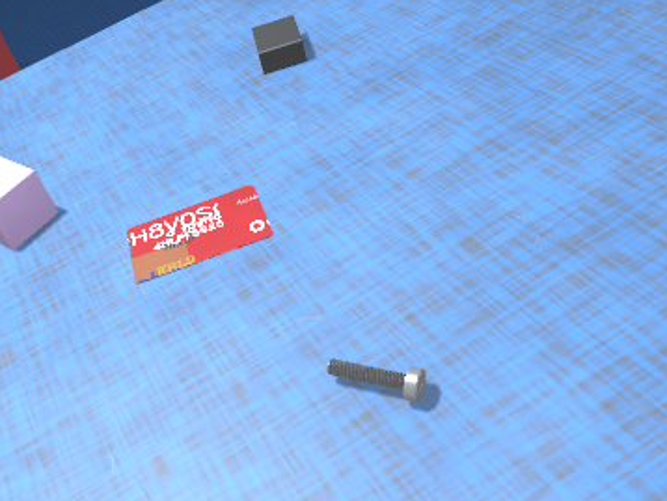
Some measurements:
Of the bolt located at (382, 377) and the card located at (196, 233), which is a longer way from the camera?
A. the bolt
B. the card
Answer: B
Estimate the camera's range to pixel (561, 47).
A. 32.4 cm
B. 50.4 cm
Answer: B
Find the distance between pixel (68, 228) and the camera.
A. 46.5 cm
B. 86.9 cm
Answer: A
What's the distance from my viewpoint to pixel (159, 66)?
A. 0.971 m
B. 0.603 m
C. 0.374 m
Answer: B
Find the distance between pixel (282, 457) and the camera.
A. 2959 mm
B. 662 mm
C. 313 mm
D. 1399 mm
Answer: C
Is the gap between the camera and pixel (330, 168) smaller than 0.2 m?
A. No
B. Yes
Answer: A
